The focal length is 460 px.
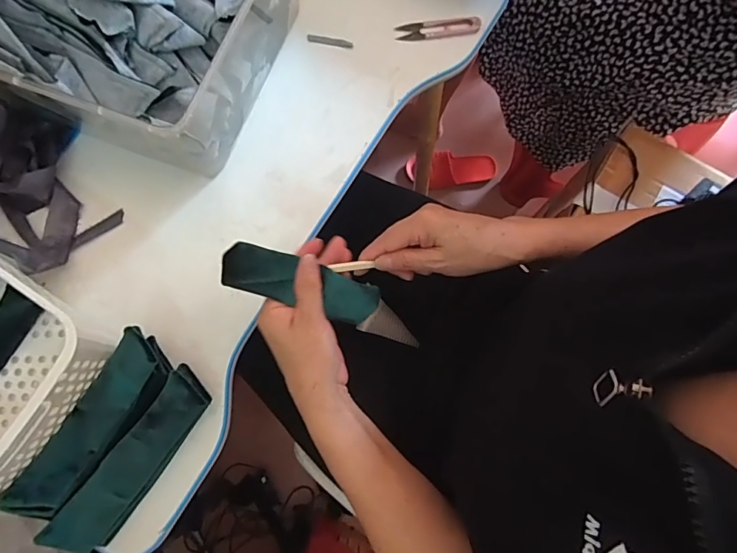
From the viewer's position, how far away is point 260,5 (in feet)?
1.780

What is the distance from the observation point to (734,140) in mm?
1494

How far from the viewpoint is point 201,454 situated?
18.31 inches

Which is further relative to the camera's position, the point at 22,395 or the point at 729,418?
the point at 22,395

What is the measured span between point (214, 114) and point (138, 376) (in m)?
0.264

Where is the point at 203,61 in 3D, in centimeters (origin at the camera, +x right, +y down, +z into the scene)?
(-16.4, -21.5, 45.8)

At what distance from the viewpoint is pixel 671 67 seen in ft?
2.334

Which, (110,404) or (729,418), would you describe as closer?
(729,418)

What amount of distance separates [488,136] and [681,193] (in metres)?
0.562

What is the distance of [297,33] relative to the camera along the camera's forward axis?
0.558 meters

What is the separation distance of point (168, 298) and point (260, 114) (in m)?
0.240

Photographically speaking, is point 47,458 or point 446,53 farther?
point 446,53

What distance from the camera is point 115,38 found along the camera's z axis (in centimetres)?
42.5

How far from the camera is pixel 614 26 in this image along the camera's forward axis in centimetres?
72.7

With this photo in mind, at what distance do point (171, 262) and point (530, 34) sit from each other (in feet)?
2.354

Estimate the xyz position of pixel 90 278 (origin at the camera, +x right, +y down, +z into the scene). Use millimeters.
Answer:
(-298, 2, 492)

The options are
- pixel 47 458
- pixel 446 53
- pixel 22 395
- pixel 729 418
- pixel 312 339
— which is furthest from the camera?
pixel 446 53

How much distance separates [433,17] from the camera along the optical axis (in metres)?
0.574

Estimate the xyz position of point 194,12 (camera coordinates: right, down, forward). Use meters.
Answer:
(-0.169, -0.256, 0.445)

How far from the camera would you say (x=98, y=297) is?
1.593 ft

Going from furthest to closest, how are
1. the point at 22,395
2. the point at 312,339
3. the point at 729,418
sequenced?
the point at 22,395 > the point at 312,339 > the point at 729,418

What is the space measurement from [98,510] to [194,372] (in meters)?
0.144

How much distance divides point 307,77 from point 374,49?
8.8cm
